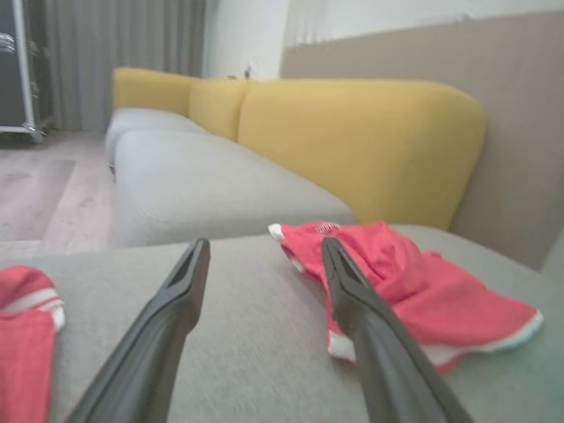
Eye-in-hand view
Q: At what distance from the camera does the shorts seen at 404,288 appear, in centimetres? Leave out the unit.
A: 26.8
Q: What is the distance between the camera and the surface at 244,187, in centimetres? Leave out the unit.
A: 68.8
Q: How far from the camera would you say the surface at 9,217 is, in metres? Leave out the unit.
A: 1.033
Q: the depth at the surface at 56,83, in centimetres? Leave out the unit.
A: 265.1
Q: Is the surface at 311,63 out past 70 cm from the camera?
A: Yep.
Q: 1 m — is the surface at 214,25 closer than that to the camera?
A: Nope.
